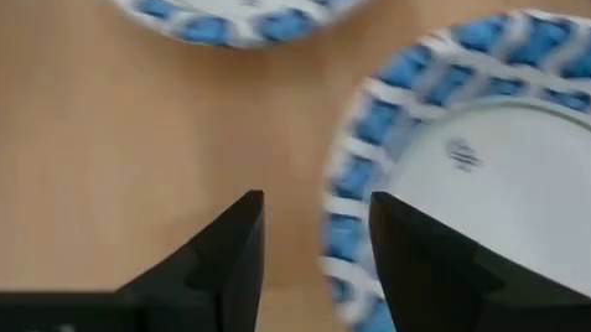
Question: From where this photo was taken, how far away is the surface at x=528, y=171?
Answer: 206 mm

Question: From where this photo was taken, how far away is the surface at x=48, y=62?
Answer: 231 mm

Question: From where this photo was taken, how far away is the surface at x=533, y=164?
Answer: 207 mm

Question: From where this photo was taken, how far away is the surface at x=462, y=115?
Answer: 207 mm

Question: From where this photo was taken, how far away is the surface at x=369, y=29?
Answer: 235 mm

Question: From where this photo was taken, how far away is the surface at x=67, y=228?
Answer: 217 mm

Question: How far do you reckon the surface at x=462, y=115 is from the surface at x=21, y=19?
Answer: 265 mm

Question: Tell me the distance from the viewpoint to the surface at x=21, y=19.
Answer: 235 mm

